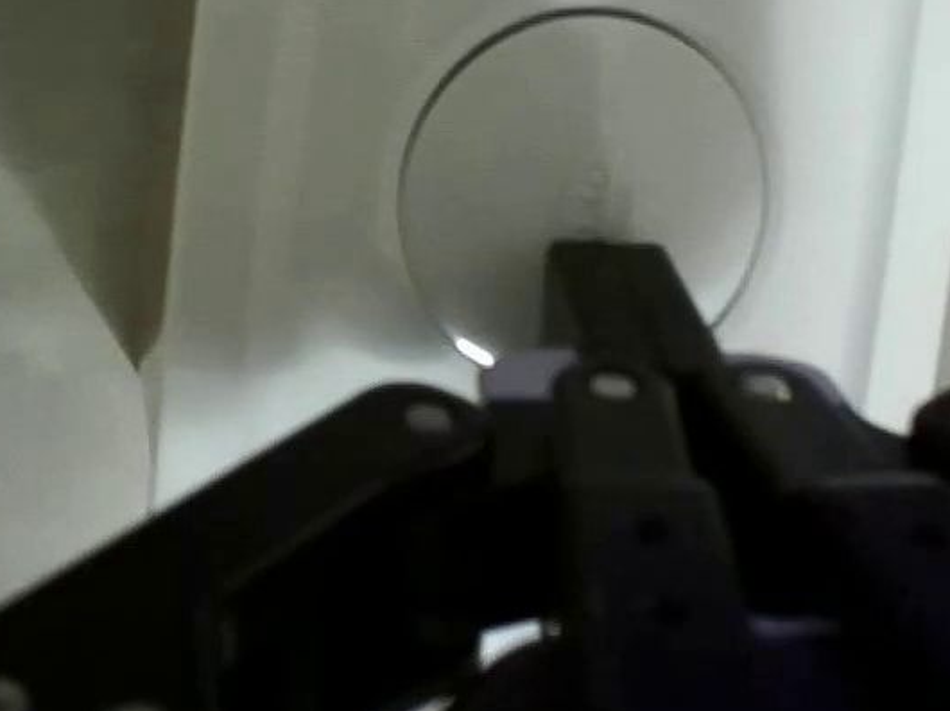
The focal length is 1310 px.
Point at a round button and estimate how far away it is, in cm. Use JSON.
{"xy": [585, 135], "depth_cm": 18.5}
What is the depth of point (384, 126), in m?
0.18
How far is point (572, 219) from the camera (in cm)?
18.6
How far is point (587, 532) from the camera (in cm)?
9.7
